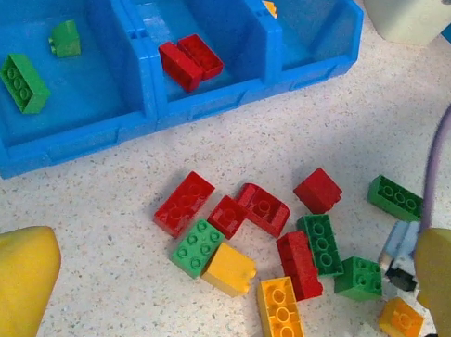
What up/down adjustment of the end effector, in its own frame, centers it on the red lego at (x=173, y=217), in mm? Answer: down 186
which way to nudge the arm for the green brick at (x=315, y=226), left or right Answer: right
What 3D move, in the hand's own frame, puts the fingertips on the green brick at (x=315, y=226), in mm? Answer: right 90, then down 219, then forward 234
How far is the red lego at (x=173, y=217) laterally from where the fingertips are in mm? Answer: left 63
